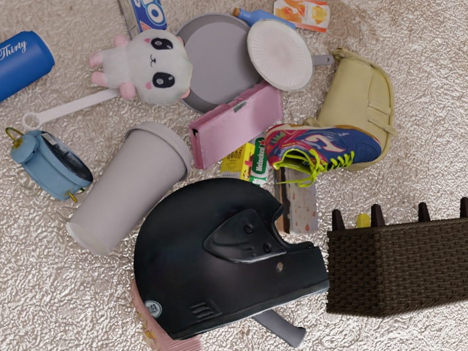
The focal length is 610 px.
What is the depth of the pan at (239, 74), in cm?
120.5
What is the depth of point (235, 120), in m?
1.109
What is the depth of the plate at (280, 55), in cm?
118.2
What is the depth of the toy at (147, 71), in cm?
107.9
